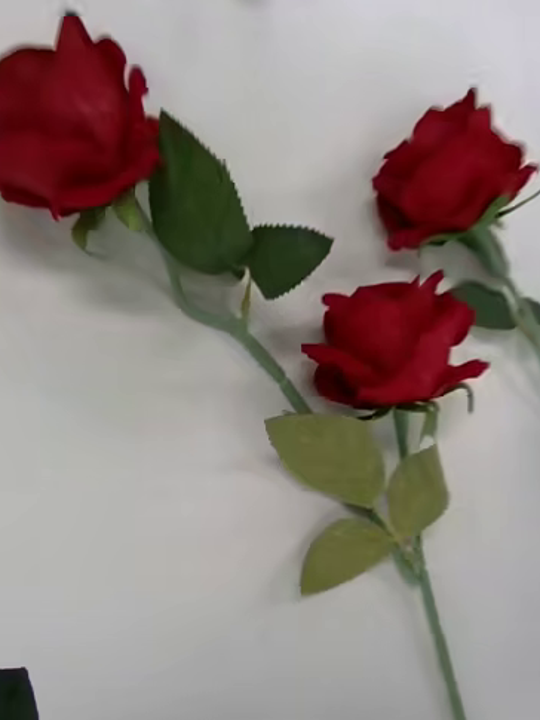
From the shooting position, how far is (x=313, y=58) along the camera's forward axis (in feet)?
1.174

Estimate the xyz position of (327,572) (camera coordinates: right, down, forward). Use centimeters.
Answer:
(2.9, 10.6, 28.4)

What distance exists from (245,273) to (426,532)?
173mm

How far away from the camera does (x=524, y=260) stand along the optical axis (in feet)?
1.269

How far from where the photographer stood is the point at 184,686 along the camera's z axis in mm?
257

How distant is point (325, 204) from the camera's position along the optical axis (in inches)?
13.35

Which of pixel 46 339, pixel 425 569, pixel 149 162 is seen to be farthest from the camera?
pixel 425 569

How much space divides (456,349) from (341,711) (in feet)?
0.694

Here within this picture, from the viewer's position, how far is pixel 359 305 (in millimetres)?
275

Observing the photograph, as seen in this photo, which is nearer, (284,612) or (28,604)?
(28,604)

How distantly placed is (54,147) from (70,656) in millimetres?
208

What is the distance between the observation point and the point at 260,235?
10.30 inches

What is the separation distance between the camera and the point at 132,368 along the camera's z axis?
0.920 ft

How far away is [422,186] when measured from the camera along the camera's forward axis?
29.8 centimetres

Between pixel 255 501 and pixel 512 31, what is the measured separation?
38.8 cm

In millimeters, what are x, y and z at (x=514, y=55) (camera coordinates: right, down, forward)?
(177, -221, 424)

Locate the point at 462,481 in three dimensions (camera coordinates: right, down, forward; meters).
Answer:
(0.113, 0.072, 0.333)

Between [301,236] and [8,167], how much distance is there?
4.59 inches

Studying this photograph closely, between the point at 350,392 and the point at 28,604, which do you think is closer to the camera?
the point at 28,604

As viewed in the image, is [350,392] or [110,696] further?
[350,392]

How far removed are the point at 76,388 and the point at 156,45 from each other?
0.623 ft

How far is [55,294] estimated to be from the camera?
27.5 centimetres

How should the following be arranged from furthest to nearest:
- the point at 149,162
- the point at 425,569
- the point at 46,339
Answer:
the point at 425,569
the point at 46,339
the point at 149,162
